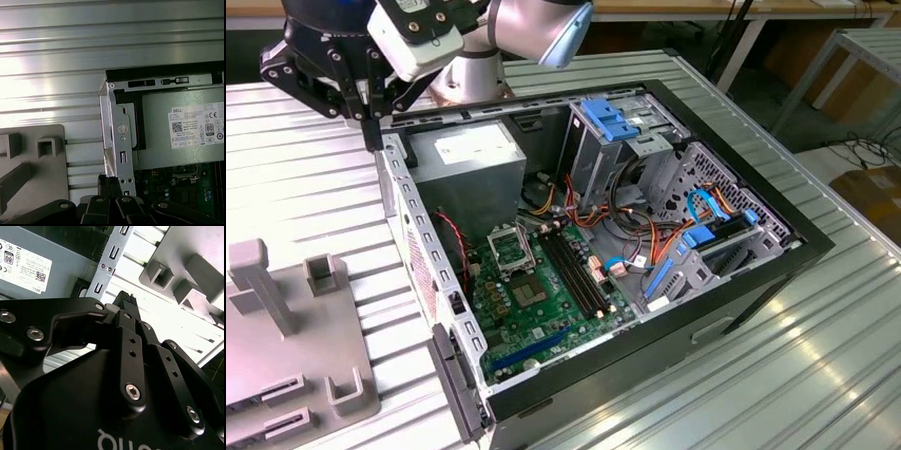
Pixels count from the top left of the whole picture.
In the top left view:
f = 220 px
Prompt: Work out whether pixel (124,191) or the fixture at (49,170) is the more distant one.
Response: the fixture at (49,170)

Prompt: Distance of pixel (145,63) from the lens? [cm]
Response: 38.1 cm

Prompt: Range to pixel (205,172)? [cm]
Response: 37.4 cm

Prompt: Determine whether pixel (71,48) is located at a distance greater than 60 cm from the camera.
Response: no

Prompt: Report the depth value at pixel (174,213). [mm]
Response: 97 mm

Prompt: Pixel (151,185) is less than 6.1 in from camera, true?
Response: no

